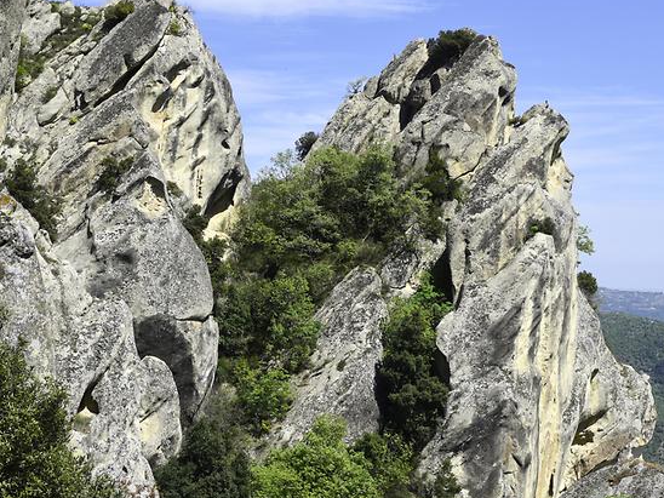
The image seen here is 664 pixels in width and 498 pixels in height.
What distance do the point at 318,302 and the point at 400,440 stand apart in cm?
952

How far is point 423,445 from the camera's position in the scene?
34.4m

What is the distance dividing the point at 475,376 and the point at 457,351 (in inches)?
53.0

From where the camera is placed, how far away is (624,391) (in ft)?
150

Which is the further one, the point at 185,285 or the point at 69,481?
the point at 185,285

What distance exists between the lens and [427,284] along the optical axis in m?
40.0

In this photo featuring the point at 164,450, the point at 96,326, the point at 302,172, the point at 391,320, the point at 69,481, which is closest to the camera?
the point at 69,481

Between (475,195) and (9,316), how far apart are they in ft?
89.9

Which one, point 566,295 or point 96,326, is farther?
point 566,295

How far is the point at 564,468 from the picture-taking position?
1574 inches

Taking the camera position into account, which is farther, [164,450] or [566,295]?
[566,295]

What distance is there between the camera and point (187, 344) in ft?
110

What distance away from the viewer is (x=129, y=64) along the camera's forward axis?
42.6 metres

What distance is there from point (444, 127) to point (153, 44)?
16.1 meters

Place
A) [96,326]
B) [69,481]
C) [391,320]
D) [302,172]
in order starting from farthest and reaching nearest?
[302,172]
[391,320]
[96,326]
[69,481]

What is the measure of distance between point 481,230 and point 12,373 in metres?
26.2

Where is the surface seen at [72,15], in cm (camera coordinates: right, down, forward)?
(-1561, -1410, 5169)

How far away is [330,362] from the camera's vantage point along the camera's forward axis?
37.8 metres

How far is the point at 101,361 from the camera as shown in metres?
24.3

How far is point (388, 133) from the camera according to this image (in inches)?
2163

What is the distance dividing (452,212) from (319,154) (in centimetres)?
871

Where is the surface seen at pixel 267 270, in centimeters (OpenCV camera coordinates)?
(-338, 117, 4332)

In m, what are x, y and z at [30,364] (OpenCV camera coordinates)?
(-7.05, 2.73, 19.73)
